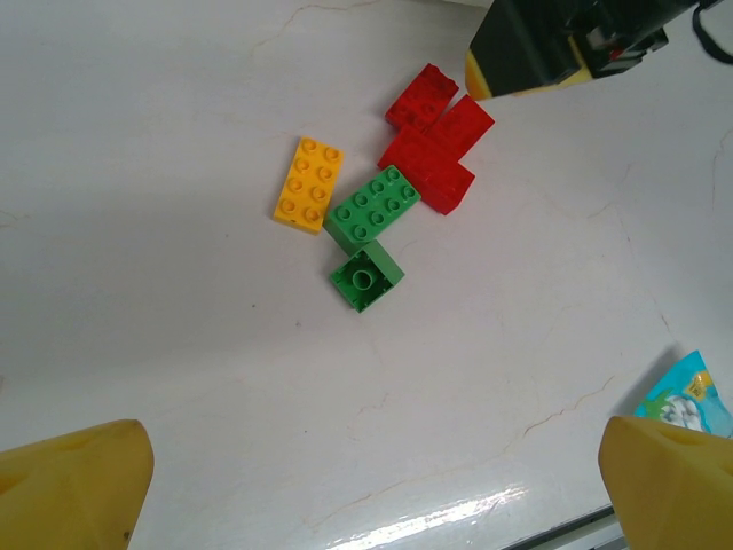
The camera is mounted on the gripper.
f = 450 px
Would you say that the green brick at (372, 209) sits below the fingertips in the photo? no
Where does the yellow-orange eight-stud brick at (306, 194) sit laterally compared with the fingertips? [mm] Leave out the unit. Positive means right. -43
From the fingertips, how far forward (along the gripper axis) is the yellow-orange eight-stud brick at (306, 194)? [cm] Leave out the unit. 22.2
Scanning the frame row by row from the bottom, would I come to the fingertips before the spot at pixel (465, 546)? no
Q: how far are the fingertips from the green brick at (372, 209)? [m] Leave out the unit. 0.221
